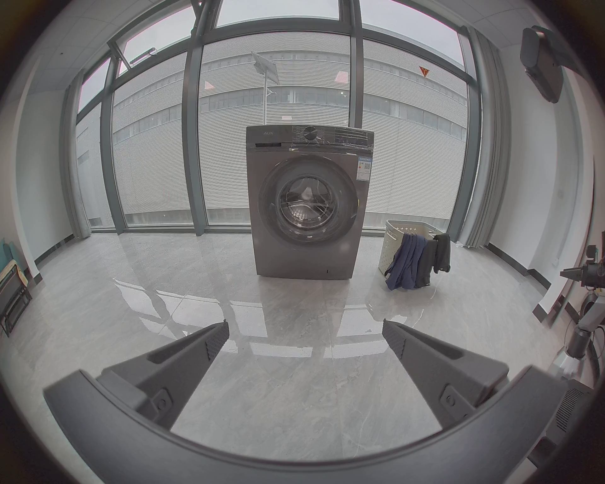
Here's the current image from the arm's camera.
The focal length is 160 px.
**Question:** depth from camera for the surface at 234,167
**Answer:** ~138.4 centimeters

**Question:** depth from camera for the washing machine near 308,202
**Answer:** ~78.9 centimeters

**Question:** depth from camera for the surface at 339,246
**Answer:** ~87.6 centimeters

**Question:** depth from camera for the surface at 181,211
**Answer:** ~153.2 centimeters

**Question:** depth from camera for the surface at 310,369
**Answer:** ~51.2 centimeters

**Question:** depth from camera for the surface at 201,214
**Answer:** ~151.2 centimeters

